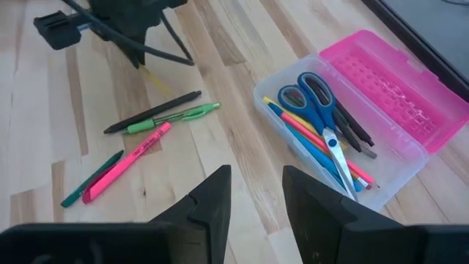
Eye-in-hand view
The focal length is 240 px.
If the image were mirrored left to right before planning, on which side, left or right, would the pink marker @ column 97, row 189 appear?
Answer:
right
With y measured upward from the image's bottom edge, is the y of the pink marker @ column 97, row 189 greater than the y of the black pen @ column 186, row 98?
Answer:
no
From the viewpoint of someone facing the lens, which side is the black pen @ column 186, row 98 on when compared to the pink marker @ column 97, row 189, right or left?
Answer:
left
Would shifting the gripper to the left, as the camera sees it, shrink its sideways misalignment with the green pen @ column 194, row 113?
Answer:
yes
